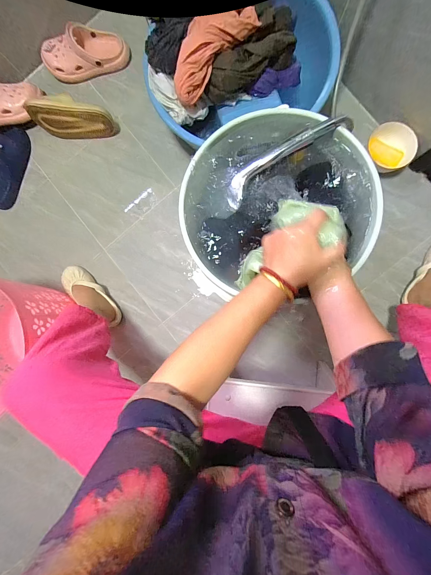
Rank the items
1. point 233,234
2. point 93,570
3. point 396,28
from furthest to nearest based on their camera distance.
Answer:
point 396,28, point 233,234, point 93,570

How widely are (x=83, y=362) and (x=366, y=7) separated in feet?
3.323

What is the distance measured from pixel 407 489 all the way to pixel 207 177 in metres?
0.479

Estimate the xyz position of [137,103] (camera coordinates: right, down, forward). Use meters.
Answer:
(-0.260, -0.612, 0.825)

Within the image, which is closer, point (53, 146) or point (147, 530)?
point (147, 530)

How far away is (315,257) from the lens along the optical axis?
314 millimetres

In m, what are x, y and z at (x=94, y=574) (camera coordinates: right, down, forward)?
(-0.069, 0.164, 0.142)

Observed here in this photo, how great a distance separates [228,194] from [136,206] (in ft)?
1.509

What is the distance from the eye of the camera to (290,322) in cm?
75.2

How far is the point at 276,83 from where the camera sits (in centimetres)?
63.1

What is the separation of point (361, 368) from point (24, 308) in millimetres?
649

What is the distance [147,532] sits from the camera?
0.553 ft

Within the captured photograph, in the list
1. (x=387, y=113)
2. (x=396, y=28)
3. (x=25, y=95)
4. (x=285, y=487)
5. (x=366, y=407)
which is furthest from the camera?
(x=25, y=95)

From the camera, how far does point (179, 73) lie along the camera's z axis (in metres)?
0.557

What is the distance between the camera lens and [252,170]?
0.457m

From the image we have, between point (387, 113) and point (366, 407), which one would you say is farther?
point (387, 113)

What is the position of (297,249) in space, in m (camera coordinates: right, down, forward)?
(0.104, -0.048, 0.313)

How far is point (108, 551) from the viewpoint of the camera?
0.151 meters

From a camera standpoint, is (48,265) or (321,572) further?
(48,265)

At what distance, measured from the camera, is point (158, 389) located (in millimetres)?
262

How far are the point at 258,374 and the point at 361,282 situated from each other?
0.429 meters

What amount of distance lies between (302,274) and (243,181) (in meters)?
0.235

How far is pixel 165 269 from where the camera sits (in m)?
0.800
